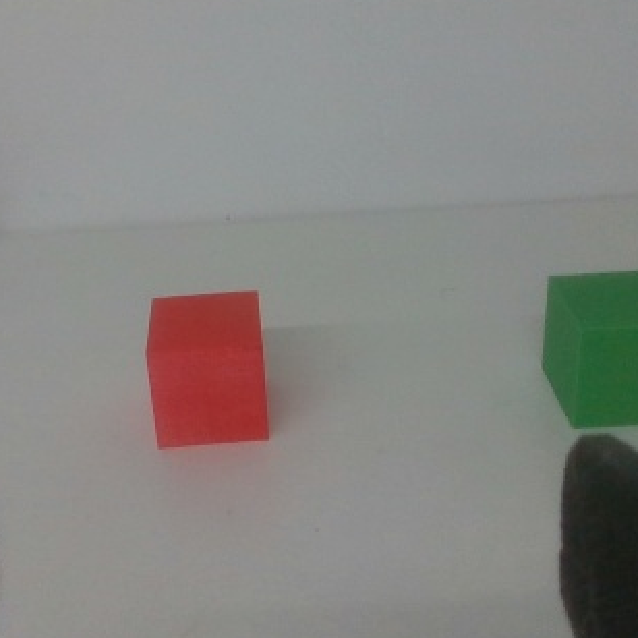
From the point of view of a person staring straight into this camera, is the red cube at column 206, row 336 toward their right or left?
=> right
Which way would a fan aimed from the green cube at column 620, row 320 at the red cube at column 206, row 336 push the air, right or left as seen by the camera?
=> left
